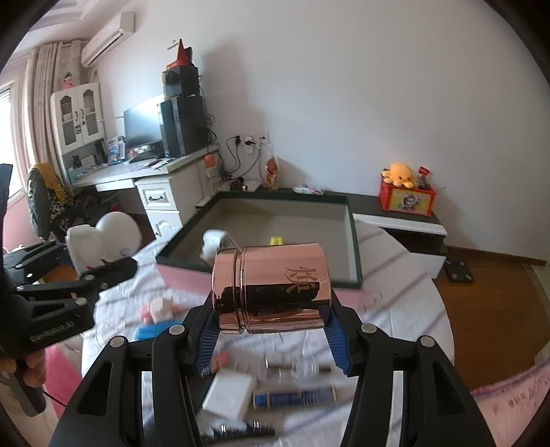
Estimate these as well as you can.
Taking depth into account, pixel (414, 155) and pixel (393, 328) are 1259 mm apart.
Taking depth into account, pixel (333, 253) and pixel (295, 146) are 1072 mm apart.
Taking depth into account, pixel (209, 128) and pixel (224, 384) are 1496 mm apart.
As far as I can tell, pixel (414, 155) is 1026 mm from the camera.
Pixel (371, 66) lies at roughly 815 mm from the camera.
The camera sees pixel (295, 146) at a depth of 1236 mm.
Pixel (224, 384) sits 164 mm from the camera.
